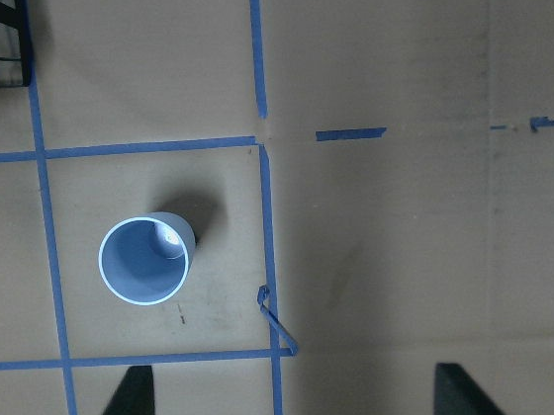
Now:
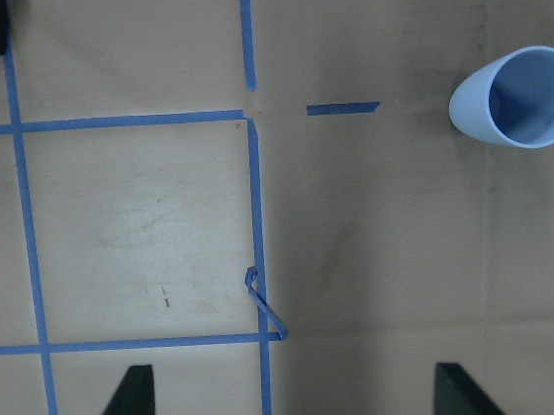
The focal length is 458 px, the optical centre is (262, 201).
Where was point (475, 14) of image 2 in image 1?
[478, 43]
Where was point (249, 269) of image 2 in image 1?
[261, 287]
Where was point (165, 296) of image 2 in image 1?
[181, 314]
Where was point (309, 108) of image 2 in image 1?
[318, 134]
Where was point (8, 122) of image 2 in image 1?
[33, 148]
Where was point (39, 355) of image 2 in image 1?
[61, 369]
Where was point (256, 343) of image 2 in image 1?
[268, 358]
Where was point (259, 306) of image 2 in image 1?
[271, 323]
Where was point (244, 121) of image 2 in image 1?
[256, 146]
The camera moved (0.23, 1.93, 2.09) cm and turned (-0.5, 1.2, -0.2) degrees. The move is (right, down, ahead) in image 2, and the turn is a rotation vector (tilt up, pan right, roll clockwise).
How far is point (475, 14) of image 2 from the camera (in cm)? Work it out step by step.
In image 1: (478, 43)
Lens distortion: small
Without the rotation = (478, 43) rotated by (0.5, -1.2, 0.2) degrees = (468, 41)
Disparity in y = 41 - 14 = 27 px
Pixels from centre = 41 - 201 = -160 px
Depth = (focal length * move down - pixels from centre * move ahead) / disparity = (458 * 1.93 - (-160) * 2.09) / 27 = (883.94 - (-334.4)) / 27 = 1218.34 / 27 = 45.1 cm
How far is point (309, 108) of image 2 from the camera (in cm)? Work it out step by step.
In image 1: (318, 134)
Lens distortion: small
Without the rotation = (318, 134) rotated by (0.5, -1.2, 0.2) degrees = (309, 130)
Disparity in y = 130 - 108 = 22 px
Pixels from centre = 130 - 201 = -71 px
Depth = (focal length * move down - pixels from centre * move ahead) / disparity = (458 * 1.93 - (-71) * 2.09) / 22 = (883.94 - (-148.39)) / 22 = 1032.33 / 22 = 46.9 cm
